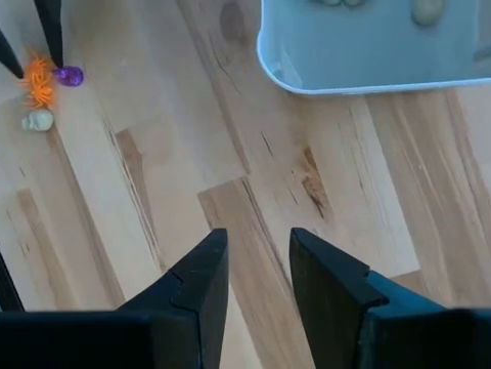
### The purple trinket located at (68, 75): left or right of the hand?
left

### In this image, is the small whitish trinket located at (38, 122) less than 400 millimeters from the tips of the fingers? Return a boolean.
true

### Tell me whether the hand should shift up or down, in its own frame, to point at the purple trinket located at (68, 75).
up

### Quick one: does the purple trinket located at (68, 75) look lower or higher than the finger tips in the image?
higher

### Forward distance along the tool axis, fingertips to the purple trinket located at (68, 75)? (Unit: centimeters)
16.6

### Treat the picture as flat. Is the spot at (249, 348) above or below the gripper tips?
below

